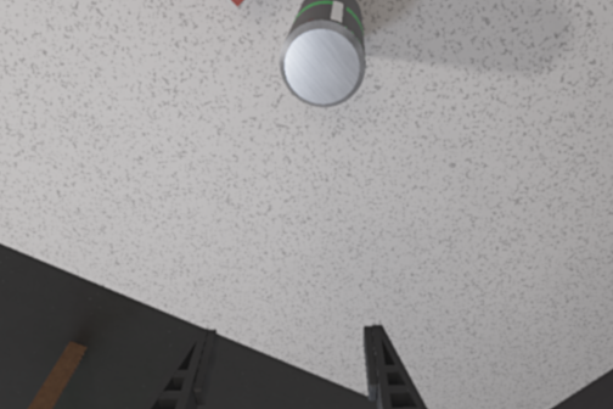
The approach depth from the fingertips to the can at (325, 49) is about 195 millimeters.
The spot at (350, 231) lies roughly 390 millimeters from the fingertips.
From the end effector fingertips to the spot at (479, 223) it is 414 millimeters.
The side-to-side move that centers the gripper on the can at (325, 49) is 11 millimeters right.
